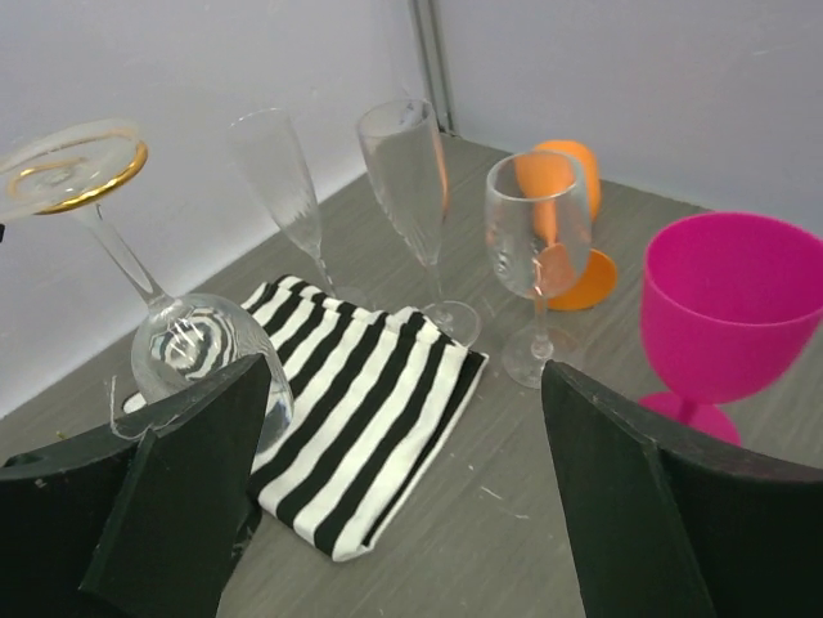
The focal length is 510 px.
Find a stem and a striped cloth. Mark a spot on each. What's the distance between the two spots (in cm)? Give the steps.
Stem: pixel (149, 290), depth ≈ 23.3 cm
Striped cloth: pixel (381, 383), depth ≈ 43.8 cm
Difference across the image ≈ 11.9 cm
Depth difference = 43.8 - 23.3 = 20.5 cm
Straight-line distance = √(difference across the image² + depth difference²) = √(11.9² + 20.5²) = 23.7 cm
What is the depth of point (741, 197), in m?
0.548
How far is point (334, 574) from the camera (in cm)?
34.2
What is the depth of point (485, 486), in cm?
36.4
